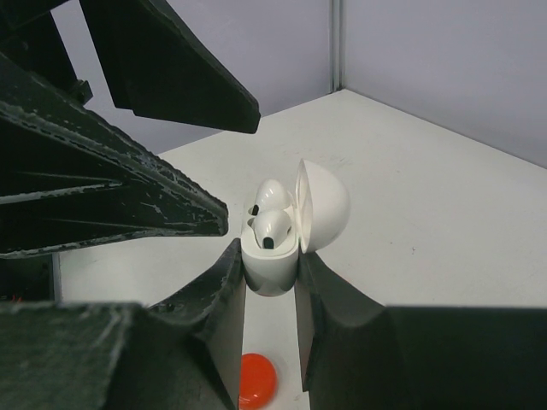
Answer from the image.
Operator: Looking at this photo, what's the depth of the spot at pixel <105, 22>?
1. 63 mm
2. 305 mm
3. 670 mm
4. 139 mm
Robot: 4. 139 mm
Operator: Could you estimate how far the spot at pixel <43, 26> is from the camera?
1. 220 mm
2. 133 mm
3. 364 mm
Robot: 2. 133 mm
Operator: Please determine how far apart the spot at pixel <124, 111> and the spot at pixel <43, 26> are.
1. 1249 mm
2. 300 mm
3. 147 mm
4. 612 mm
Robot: 4. 612 mm
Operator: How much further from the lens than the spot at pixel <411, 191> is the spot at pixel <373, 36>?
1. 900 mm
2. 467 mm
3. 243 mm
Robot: 3. 243 mm
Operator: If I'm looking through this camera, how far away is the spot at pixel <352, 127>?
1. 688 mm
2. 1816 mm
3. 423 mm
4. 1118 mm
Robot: 1. 688 mm
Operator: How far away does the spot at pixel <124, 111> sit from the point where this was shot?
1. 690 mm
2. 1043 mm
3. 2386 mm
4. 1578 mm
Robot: 1. 690 mm
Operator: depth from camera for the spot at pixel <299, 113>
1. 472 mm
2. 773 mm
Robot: 2. 773 mm
